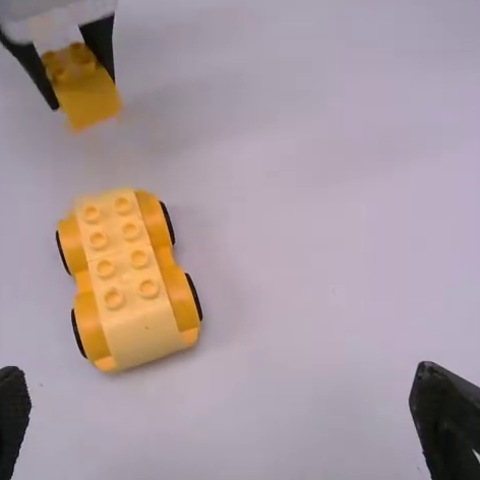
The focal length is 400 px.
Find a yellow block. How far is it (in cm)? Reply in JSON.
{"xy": [84, 87], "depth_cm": 21.5}
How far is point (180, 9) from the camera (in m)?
0.359
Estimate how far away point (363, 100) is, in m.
0.308
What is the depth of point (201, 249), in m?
0.239
